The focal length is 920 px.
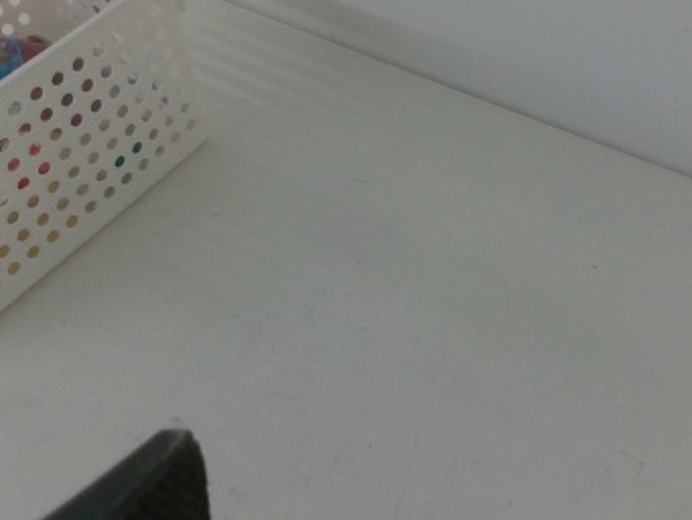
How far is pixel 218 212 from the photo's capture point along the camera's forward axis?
2.122ft

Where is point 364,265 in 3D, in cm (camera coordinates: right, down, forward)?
(1.2, 0.3, 60.1)

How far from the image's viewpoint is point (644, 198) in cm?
62.0

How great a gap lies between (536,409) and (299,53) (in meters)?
0.370

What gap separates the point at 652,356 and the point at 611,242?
93mm

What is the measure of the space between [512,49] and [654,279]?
0.203 metres

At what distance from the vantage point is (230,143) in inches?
27.12

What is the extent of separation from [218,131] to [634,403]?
1.196 ft

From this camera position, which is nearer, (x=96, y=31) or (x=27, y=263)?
(x=96, y=31)

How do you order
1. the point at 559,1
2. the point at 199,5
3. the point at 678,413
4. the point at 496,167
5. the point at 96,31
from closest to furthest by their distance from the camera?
1. the point at 678,413
2. the point at 96,31
3. the point at 559,1
4. the point at 496,167
5. the point at 199,5

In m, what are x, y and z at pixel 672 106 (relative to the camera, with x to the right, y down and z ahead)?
(0.220, -0.103, 0.601)

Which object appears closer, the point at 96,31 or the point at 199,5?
the point at 96,31

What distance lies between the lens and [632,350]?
0.543m

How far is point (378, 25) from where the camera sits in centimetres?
74.3

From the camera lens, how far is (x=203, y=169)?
67.4 cm

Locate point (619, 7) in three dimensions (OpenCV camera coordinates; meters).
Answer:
(0.174, -0.161, 0.572)

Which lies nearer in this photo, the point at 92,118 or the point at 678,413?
the point at 678,413

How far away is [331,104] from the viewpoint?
705 mm

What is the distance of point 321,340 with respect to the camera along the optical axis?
1.856 ft

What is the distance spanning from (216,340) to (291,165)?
0.508ft

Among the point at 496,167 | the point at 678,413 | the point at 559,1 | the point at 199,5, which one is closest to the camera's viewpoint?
the point at 678,413

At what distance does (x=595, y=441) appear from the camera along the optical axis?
505 mm

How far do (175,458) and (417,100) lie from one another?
2.009ft
